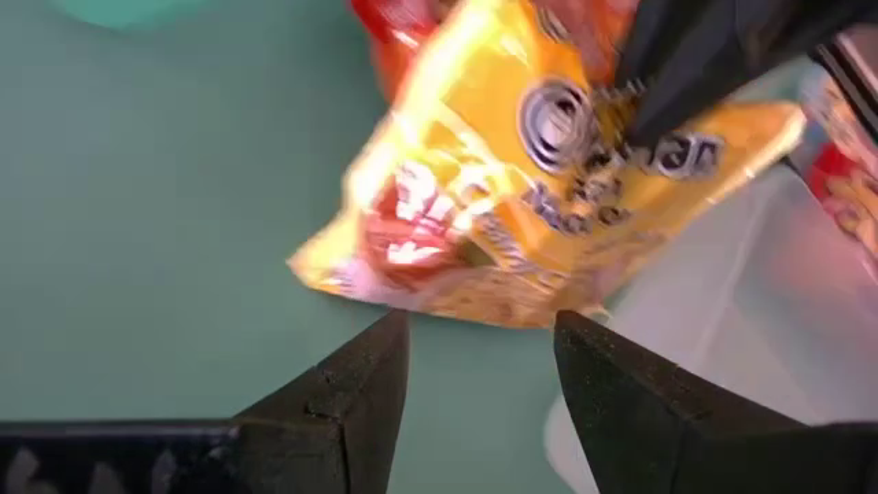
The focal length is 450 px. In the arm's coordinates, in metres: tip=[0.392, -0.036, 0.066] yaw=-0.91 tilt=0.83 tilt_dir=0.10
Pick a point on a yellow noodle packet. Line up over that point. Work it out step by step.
Yellow noodle packet: at (491, 231)
Going straight down, the gripper lands at: (377, 354)
Gap right in the picture ≈ 0.005 m
Gap up in the picture ≈ 0.028 m
Picture right, in the arm's axes = (cos(yaw), sin(yaw)) = (cos(-0.91), sin(-0.91)) = (0.614, -0.790)
Picture up, in the arm's axes = (-sin(yaw), cos(yaw)) = (0.790, 0.614)
Move = gap right × picture right + gap up × picture up = 0.005 × (0.614, -0.790) + 0.028 × (0.790, 0.614) = (0.025, 0.013) m
Goal = tip + move = (0.392, -0.036) + (0.025, 0.013) = (0.417, -0.023) m
Length of the move = √(0.025² + 0.013²) = 0.028 m
Lined up already (within 0.02 m)? 0.028 ≥ 0.02, so no
